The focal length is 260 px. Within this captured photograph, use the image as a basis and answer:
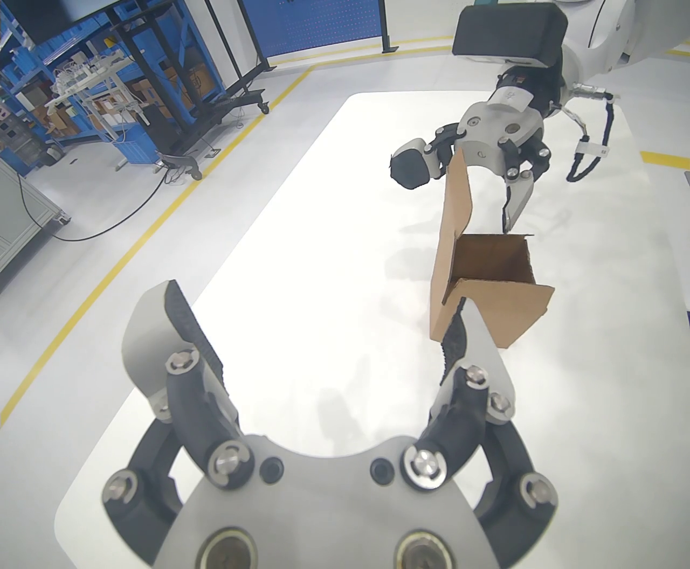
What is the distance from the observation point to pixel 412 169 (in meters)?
0.288

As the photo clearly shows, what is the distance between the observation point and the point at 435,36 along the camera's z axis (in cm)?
230.3

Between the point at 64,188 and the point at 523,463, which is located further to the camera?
the point at 64,188

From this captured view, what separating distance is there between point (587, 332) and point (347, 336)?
258mm

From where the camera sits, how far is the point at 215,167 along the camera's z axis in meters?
1.980

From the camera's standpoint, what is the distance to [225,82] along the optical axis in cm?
270.8

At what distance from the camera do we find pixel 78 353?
125.8cm

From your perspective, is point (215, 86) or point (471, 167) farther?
point (215, 86)

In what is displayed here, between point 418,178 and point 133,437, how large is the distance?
1.489ft

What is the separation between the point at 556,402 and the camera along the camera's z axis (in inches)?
9.08

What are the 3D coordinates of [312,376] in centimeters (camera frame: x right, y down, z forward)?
(-2.0, 9.8, 29.1)

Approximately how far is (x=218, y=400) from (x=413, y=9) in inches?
135.75

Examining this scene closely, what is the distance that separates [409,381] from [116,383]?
137.0cm

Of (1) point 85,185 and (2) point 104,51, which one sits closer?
(2) point 104,51

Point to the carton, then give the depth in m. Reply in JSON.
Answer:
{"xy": [485, 292], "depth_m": 0.203}

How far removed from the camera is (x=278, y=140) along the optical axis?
196.3cm

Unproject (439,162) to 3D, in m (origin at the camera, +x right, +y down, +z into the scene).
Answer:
(0.122, -0.141, 0.282)

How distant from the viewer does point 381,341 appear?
11.74 inches
